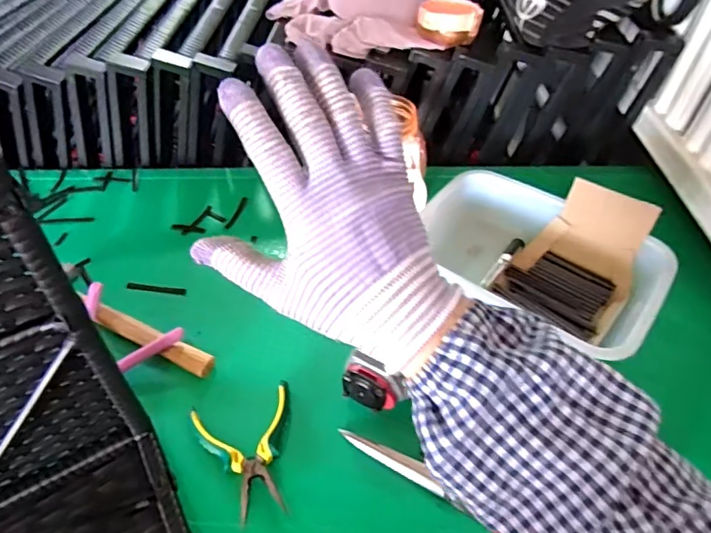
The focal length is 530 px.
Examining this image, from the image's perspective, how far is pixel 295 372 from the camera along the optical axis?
598mm

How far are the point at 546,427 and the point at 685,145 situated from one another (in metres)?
0.629

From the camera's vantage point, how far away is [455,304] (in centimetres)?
29.1

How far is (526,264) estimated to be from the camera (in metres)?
0.710

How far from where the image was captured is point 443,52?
0.771 metres

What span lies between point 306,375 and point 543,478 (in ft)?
1.163

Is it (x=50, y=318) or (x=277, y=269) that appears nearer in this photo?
(x=277, y=269)

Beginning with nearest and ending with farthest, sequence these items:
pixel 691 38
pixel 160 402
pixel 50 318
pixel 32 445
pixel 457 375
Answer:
pixel 457 375, pixel 50 318, pixel 32 445, pixel 160 402, pixel 691 38

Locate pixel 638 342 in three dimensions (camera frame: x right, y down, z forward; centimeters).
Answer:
(29.0, 7.8, 56.9)

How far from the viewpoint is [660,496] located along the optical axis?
0.273 metres

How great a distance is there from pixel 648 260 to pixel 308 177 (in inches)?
20.47

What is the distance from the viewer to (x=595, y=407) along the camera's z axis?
0.283 metres

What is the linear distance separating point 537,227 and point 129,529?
599 mm

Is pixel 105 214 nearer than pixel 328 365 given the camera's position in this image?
No

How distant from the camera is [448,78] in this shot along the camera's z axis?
0.768 metres

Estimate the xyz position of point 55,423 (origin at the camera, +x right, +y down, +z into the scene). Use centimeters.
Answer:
(-28.1, 14.6, 47.7)

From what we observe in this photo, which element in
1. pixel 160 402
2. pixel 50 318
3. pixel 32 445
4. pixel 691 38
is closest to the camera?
pixel 50 318

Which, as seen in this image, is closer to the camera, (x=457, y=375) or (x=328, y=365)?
(x=457, y=375)

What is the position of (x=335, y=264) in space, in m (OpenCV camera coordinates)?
(-0.011, -0.001, 0.279)

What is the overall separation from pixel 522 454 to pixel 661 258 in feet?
1.512

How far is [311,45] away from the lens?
29.4cm

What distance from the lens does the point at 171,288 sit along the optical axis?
688 millimetres

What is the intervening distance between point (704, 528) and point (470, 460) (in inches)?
4.44
